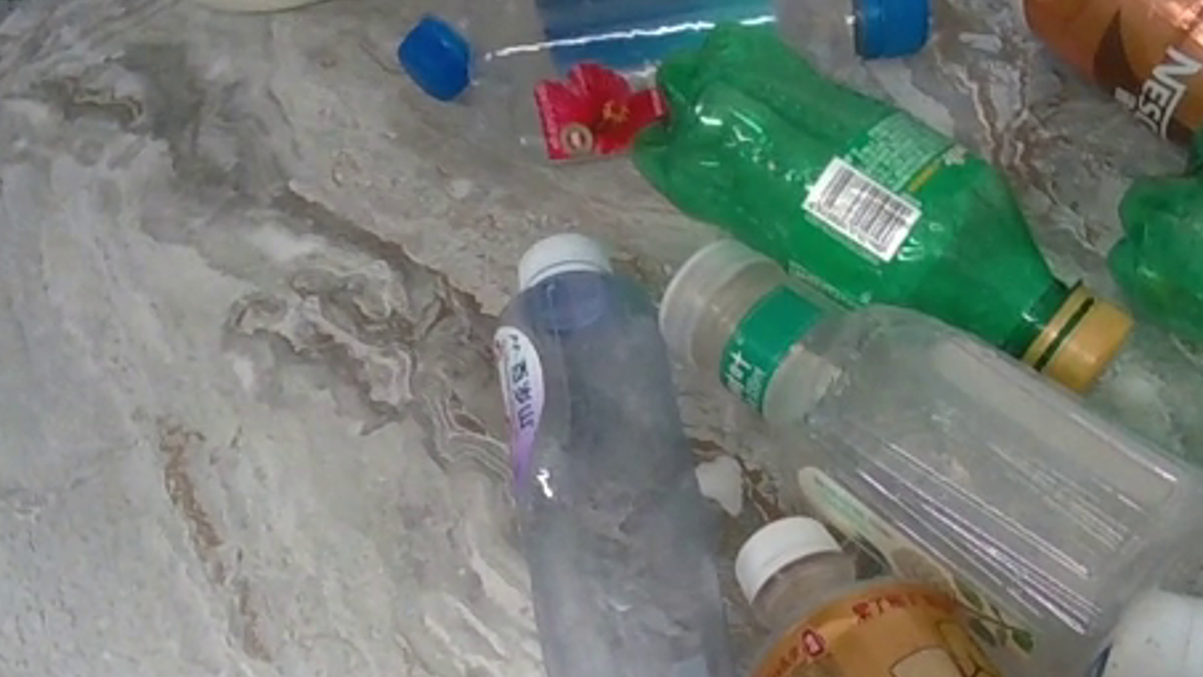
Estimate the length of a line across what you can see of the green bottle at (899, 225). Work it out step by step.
Physical size ≈ 16.3 cm
Opposite edges: (659, 81), (1114, 354)
Size in pixels = √((1114 − 659)² + (354 − 81)²) = 531 px
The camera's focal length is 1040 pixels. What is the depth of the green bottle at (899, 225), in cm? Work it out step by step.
Distance = focal length × physical size ÷ size in pixels = 1040 × 16.3 ÷ 531 = 31.9 cm
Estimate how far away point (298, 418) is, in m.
0.397
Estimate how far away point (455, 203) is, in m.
0.425
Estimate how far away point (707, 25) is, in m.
0.352
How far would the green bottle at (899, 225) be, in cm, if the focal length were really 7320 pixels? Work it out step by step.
Distance = focal length × physical size ÷ size in pixels = 7320 × 16.3 ÷ 531 = 224.7 cm
